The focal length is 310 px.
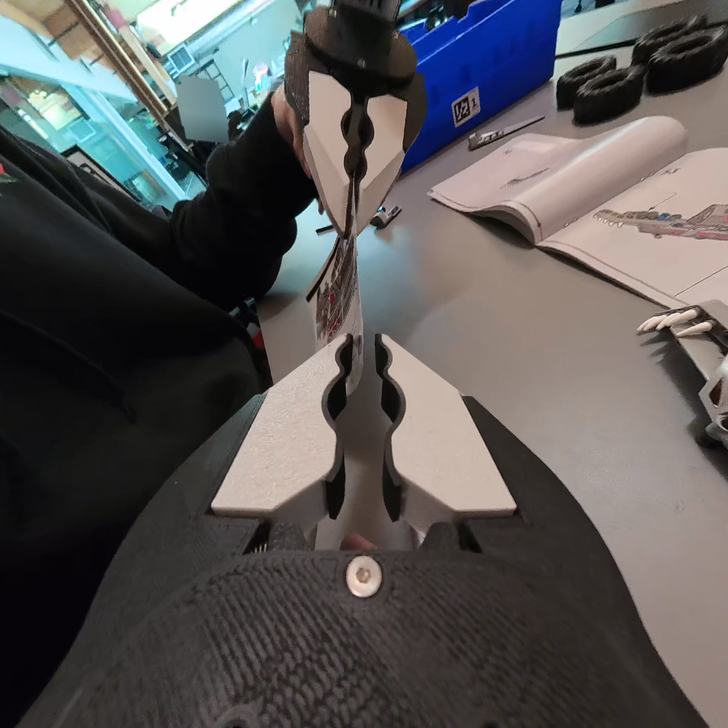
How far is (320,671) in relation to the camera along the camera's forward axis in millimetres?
40

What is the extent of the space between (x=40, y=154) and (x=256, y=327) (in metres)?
0.226

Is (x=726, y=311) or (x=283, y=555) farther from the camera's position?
(x=726, y=311)

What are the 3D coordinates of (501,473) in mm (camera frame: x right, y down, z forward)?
(32, 25, 71)

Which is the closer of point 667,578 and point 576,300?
point 667,578

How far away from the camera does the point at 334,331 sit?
173 millimetres

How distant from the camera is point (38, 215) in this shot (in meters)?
0.199

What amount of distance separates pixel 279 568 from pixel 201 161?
11.336ft

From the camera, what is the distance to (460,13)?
8.332 ft

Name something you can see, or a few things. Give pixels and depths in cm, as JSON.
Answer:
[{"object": "blue bin", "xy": [484, 71], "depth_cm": 39.7}, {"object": "printed sticker sheet", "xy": [341, 291], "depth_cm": 17.0}, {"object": "open instruction booklet", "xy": [590, 208], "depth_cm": 23.5}]

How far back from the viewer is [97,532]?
0.136m

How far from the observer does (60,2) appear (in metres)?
3.671

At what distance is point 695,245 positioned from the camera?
0.590ft

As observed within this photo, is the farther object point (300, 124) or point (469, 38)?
point (469, 38)

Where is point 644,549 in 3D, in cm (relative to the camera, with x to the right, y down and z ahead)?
(10.5, 7.0, 11.5)

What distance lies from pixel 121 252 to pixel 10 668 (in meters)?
0.242

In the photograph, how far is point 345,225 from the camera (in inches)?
6.57

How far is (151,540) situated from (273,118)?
31.7cm
